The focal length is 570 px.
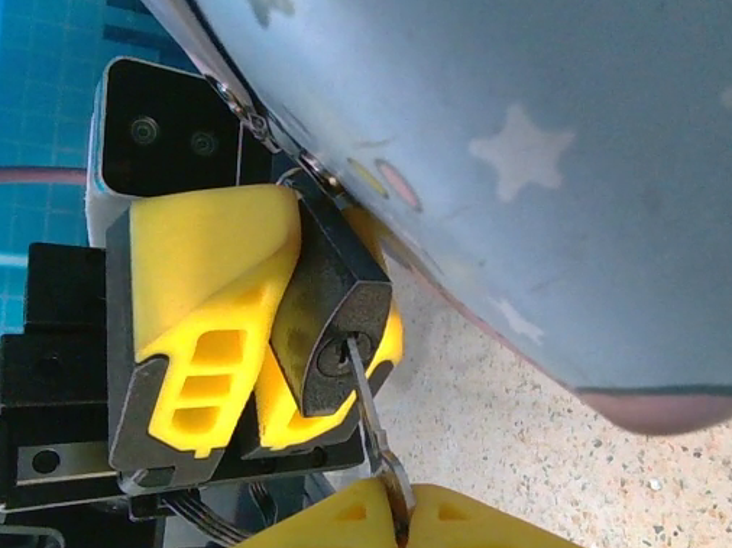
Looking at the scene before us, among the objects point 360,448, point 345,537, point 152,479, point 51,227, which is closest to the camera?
point 345,537

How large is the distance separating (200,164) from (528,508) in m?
0.20

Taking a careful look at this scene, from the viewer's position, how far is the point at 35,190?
69.7cm

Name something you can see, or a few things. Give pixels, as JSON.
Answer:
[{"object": "blue zipper pouch", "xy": [582, 153]}]

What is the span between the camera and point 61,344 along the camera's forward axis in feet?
0.50

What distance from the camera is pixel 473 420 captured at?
0.990 feet

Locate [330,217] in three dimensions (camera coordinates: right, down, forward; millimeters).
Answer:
(-6, -10, 107)

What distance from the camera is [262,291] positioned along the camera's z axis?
0.10m

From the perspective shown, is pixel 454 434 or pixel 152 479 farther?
pixel 454 434

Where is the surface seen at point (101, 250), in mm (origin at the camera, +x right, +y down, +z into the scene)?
(-74, -6, 164)

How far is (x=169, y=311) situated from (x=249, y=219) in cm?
2.2

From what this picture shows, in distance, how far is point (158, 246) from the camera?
110 mm

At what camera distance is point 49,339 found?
0.15 meters

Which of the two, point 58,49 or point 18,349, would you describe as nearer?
point 18,349

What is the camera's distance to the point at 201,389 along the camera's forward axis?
118mm

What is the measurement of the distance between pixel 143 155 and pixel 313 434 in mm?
100

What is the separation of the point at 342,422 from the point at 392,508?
0.06 m

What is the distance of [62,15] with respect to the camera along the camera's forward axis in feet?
2.37
